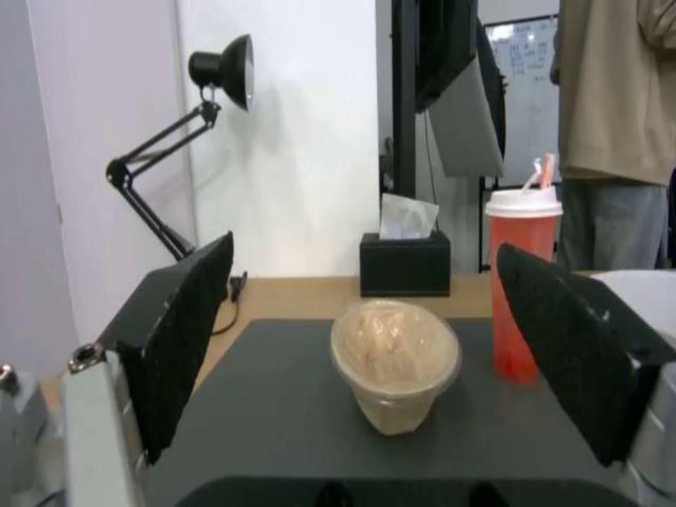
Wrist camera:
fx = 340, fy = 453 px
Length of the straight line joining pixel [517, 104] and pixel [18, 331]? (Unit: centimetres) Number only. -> 315.6
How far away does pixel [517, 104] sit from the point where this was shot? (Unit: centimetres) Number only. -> 275.2
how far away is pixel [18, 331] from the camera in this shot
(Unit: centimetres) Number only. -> 87.2
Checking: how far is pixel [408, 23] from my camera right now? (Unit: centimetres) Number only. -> 95.8
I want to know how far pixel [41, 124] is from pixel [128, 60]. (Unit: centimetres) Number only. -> 28.9
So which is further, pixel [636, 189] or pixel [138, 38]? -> pixel [636, 189]
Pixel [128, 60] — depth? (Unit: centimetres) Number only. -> 92.2
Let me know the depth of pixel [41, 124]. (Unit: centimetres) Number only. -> 94.9
